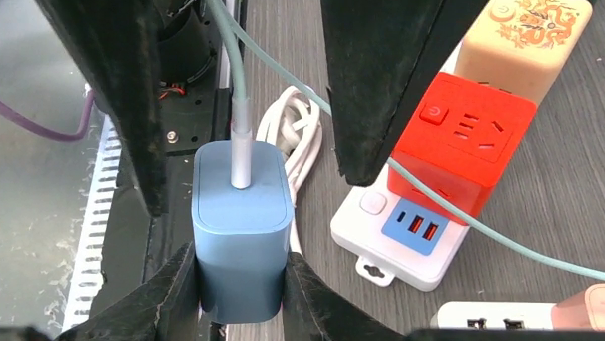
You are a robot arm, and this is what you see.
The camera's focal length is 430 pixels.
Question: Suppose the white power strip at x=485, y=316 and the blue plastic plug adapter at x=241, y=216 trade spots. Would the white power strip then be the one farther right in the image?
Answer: no

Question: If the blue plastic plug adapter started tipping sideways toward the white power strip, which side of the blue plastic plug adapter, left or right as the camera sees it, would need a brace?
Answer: right

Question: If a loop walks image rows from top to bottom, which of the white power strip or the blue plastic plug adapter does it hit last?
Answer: the white power strip

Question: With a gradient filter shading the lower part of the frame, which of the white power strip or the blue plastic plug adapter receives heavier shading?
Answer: the white power strip

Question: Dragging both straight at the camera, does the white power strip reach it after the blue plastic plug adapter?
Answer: yes

